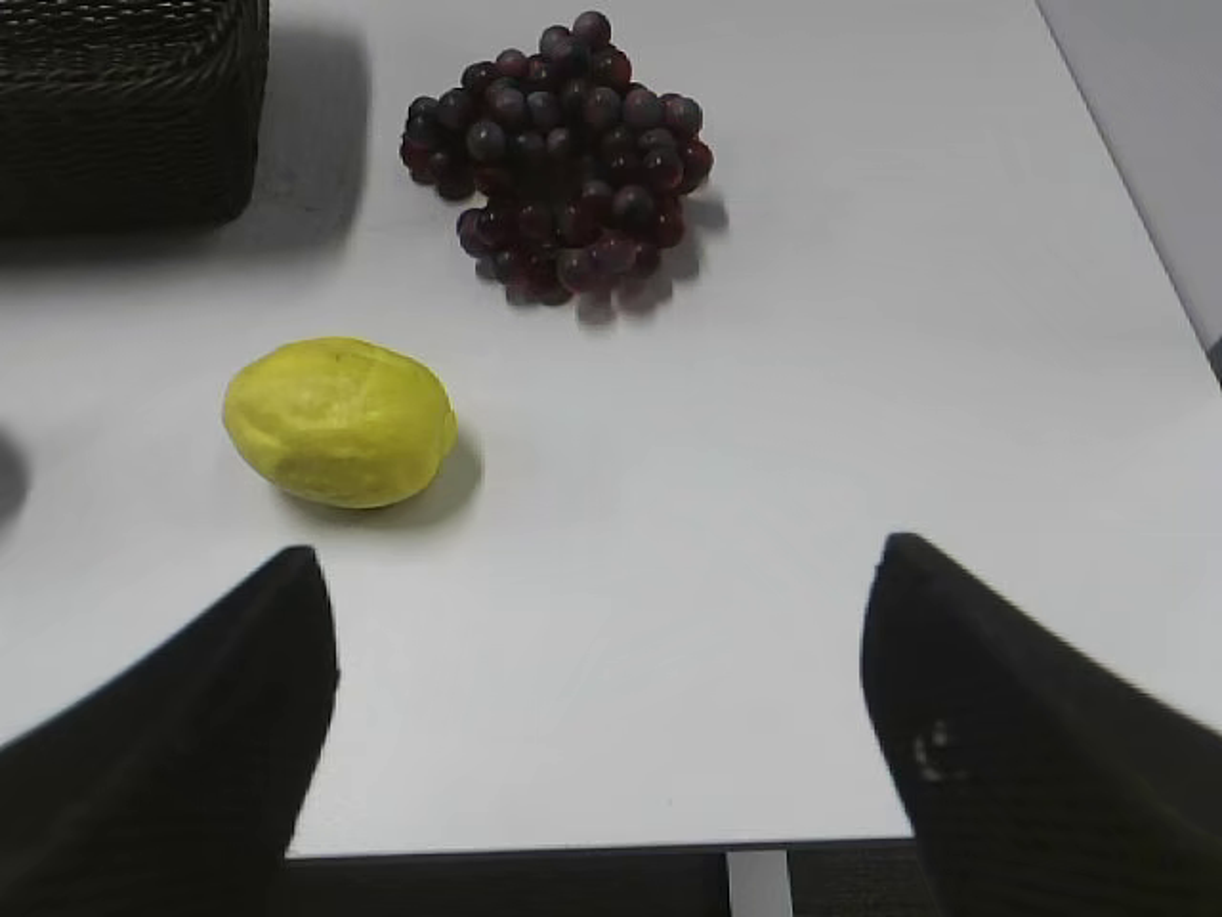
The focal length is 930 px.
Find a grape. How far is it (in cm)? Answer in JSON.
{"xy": [566, 161], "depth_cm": 43.2}
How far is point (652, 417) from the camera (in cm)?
39.1
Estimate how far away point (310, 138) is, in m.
0.50
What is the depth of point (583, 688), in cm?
32.4
